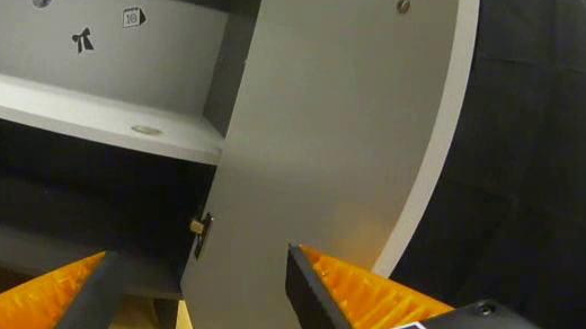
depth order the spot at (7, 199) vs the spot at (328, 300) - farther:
the spot at (7, 199)
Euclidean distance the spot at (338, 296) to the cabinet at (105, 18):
22.3 inches
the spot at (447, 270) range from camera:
38.8 inches
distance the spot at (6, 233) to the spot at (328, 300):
21.3 inches
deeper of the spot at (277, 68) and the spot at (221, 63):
the spot at (221, 63)
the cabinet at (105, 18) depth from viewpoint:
18.7 inches
